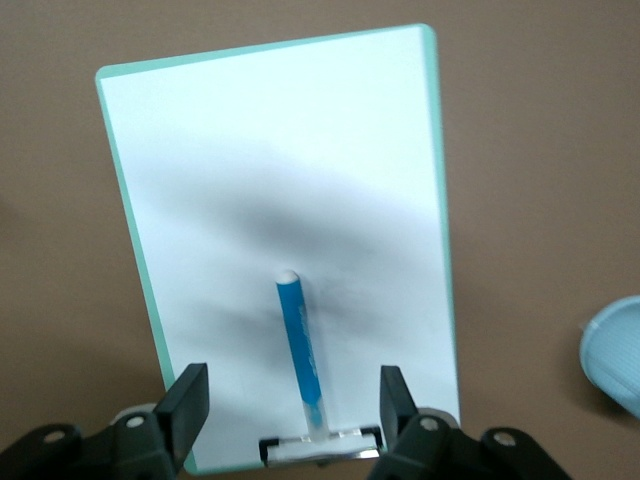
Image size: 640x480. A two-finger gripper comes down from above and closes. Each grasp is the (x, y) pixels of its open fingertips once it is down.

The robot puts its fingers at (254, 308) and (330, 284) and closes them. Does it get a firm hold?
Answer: Yes

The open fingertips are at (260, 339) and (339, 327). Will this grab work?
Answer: Yes

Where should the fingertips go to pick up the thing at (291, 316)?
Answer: [[277, 351], [327, 342]]

